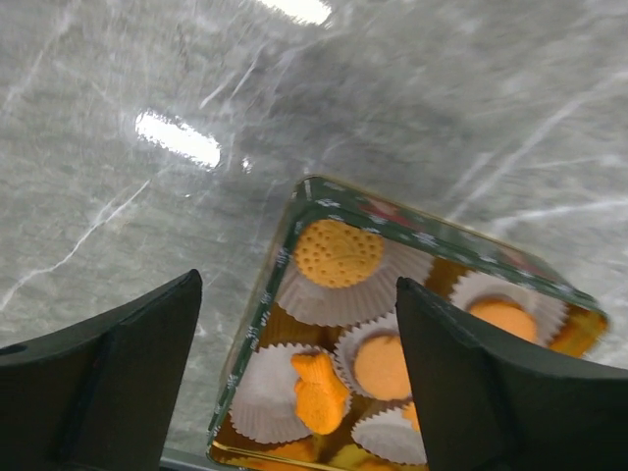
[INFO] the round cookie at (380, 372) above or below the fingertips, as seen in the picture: below
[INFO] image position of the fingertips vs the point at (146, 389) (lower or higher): higher
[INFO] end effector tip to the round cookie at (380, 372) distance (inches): 4.7
